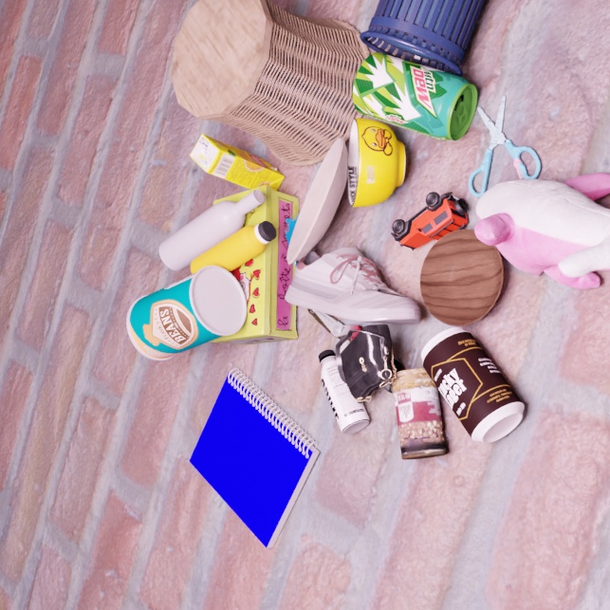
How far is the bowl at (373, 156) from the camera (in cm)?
115.4
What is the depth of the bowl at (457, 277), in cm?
106.9
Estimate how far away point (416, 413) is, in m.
1.044
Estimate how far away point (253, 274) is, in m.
1.244
